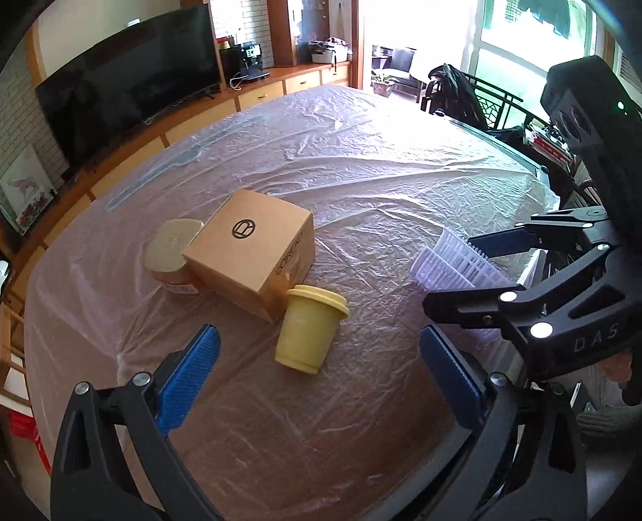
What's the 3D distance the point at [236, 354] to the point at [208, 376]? Approx. 0.023 metres.
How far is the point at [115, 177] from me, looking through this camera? Approx. 1.020 metres.
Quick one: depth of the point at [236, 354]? Approx. 0.135 metres.
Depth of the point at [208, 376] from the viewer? Approx. 0.126 metres.
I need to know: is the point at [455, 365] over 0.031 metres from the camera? Yes.
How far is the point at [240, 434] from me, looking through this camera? Approx. 0.108 metres.
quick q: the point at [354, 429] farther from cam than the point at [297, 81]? No.
